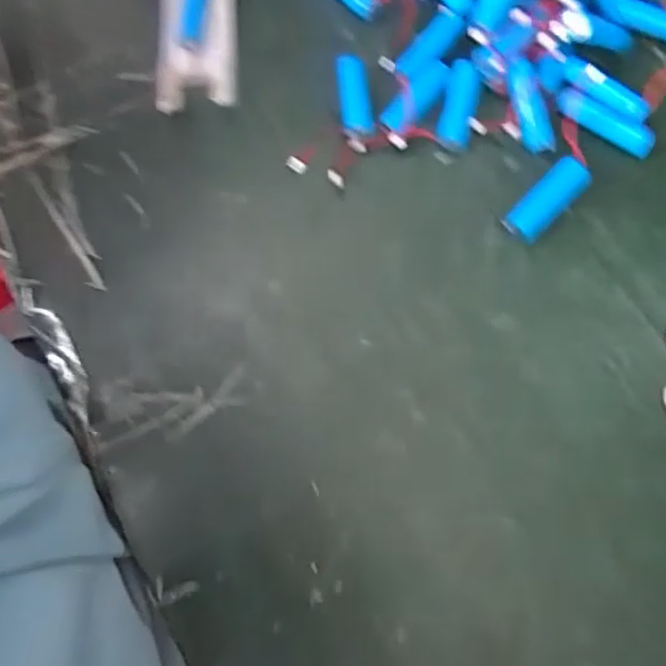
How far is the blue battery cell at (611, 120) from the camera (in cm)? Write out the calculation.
Endpoints: (558, 98), (652, 148)
True size ~ 5.7 cm
Size in pixels = sqrt((652 - 558)**2 + (148 - 98)**2) = 106 px
Focal length ~ 680 px
Distance = focal length * true size / size in pixels = 680 * 5.7 / 106 = 36.6 cm
